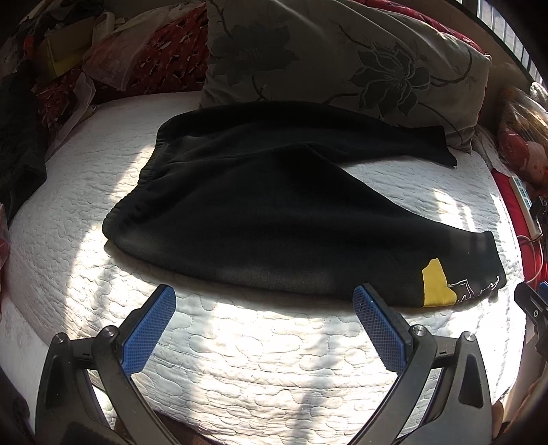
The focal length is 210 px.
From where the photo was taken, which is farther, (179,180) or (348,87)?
(348,87)

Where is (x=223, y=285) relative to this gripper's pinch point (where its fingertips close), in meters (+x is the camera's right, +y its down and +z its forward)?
(-0.036, 0.020, 0.051)

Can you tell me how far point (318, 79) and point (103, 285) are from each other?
43.9cm

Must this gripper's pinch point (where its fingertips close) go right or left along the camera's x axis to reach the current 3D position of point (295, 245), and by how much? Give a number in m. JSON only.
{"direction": "right", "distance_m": 0.030}

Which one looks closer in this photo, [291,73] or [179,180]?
[179,180]

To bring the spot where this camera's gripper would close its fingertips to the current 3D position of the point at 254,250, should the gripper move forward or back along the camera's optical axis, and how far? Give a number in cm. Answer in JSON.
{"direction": "forward", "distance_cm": 5.9}

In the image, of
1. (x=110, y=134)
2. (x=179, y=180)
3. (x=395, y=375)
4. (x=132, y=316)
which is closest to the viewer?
(x=132, y=316)

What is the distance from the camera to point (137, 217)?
0.20 m

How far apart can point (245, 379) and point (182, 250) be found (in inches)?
5.10

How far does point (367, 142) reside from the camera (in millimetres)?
276

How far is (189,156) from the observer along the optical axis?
0.784 ft

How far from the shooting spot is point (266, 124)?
0.28 meters

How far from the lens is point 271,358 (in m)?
0.15

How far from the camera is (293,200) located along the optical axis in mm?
214

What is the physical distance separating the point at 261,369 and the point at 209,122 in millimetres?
308

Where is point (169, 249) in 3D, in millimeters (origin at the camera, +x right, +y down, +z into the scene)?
(-90, 24, 185)

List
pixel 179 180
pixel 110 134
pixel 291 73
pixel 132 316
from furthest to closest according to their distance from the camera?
pixel 110 134, pixel 291 73, pixel 179 180, pixel 132 316

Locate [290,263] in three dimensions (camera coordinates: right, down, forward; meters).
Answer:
(0.024, 0.034, 0.184)

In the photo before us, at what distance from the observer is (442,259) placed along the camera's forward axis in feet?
0.61

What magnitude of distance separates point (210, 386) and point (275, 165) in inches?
9.05

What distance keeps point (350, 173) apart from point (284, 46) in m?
0.26

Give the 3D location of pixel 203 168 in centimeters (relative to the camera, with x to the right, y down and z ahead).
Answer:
(-6.8, -6.3, 22.7)

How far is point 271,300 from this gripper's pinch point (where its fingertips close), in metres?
0.06

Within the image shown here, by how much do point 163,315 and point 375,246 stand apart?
0.647 feet

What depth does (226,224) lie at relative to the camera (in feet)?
0.66

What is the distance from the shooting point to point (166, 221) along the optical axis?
0.20 metres
